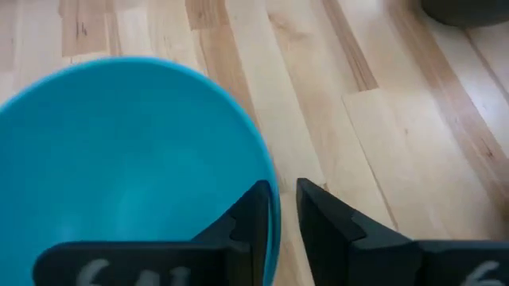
To be in line with the blue bowl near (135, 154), the fingertips should slide 3.4 inches to the left.
Ignoring sideways offset, the blue bowl is ahead of the fingertips along the approach axis by 2.0 inches.
